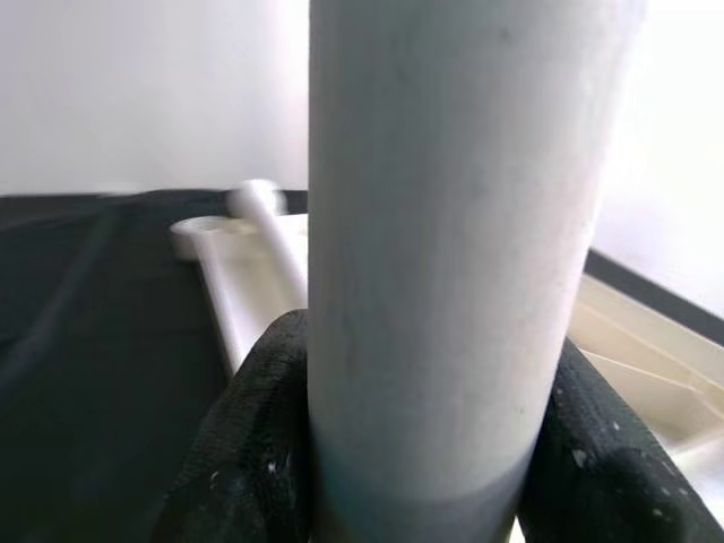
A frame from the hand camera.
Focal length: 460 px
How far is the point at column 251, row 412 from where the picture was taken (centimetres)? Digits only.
6.2
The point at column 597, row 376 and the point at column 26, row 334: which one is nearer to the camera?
point at column 597, row 376
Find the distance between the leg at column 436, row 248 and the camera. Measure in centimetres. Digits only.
5.3
